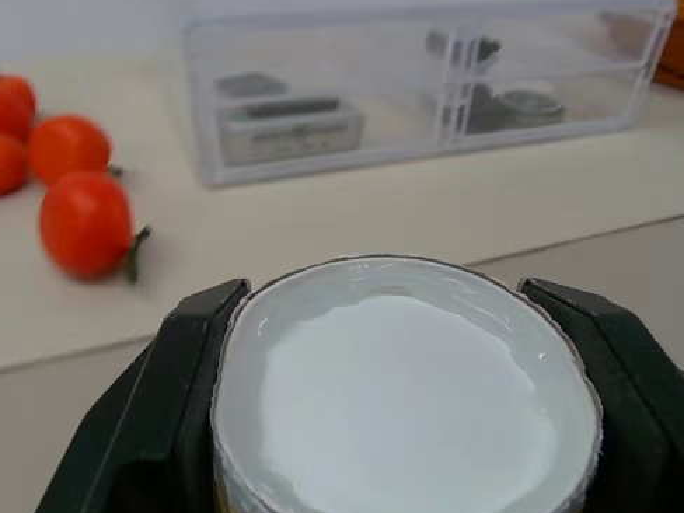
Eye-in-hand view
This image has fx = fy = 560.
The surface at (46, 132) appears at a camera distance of 0.28 m.
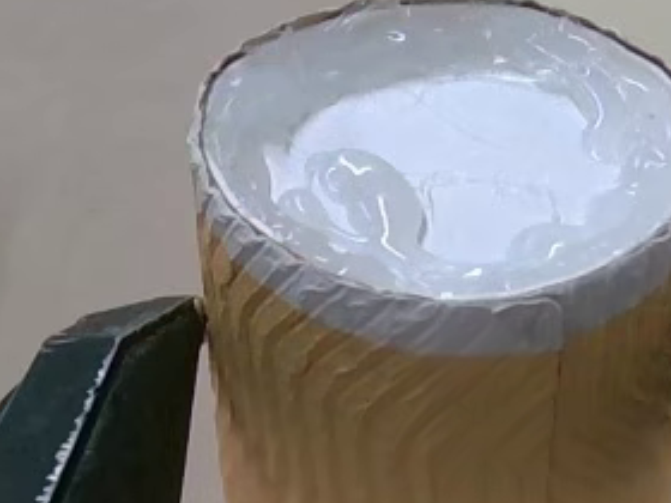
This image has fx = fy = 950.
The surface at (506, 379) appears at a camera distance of 0.08 m.
